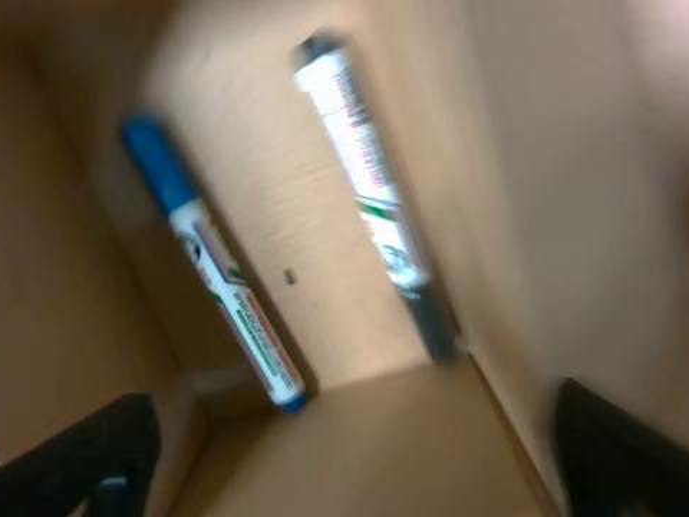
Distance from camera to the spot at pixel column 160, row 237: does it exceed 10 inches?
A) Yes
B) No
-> B
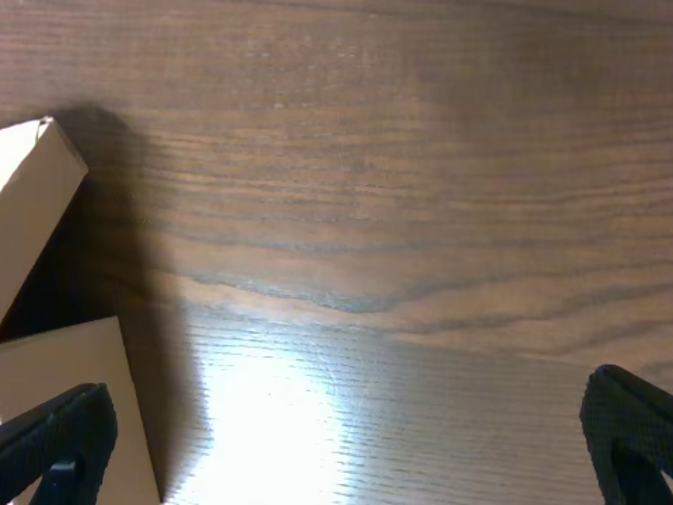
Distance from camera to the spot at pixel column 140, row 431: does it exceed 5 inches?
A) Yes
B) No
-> A
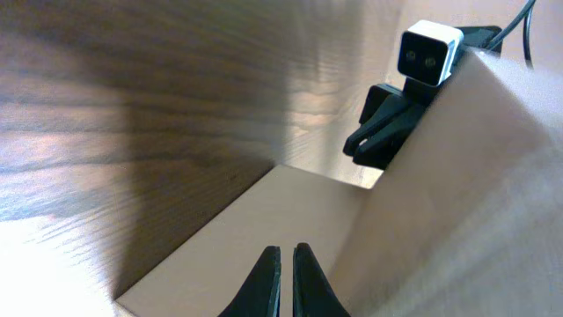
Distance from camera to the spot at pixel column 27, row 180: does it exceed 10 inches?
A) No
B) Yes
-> A
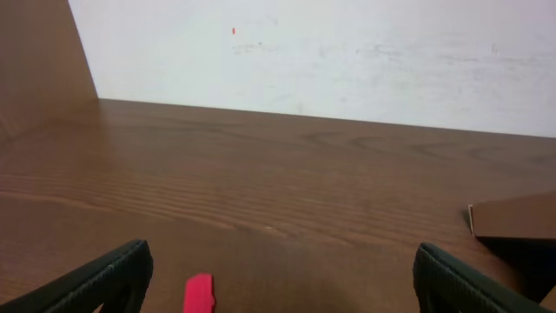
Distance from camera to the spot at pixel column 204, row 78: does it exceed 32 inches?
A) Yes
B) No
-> B
